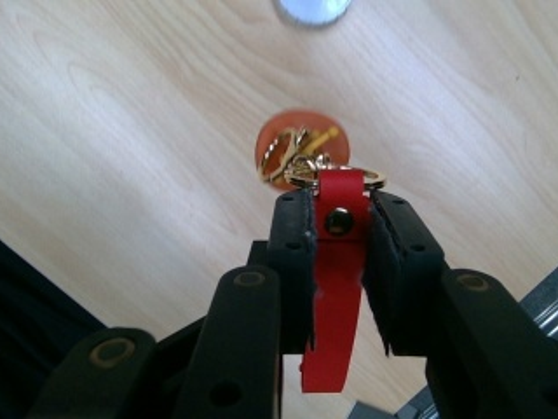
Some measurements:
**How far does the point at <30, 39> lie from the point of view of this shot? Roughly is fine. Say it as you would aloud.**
Twenty-nine centimetres.

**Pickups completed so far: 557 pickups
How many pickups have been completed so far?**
557 pickups

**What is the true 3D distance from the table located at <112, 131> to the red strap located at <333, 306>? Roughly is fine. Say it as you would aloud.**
Twenty-six centimetres.

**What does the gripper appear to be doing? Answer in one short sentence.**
It appears to be holding or moving a keychain by its red strap.

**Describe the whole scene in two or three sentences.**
A black gripper holds a red strap with gold-coloured metal rings over a light wood-grain surface. Just beyond the strap is a rounded orange-brown item with gold and yellow parts on it. Part of a pale, shiny object shows at the top edge, and there are dark areas in the lower corners.

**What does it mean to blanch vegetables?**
Boil them briefly, then cool them quickly.

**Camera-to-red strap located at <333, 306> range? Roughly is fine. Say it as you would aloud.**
Eleven centimetres.

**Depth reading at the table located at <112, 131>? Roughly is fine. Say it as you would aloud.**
Thirty centimetres.

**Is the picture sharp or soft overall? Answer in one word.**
Soft

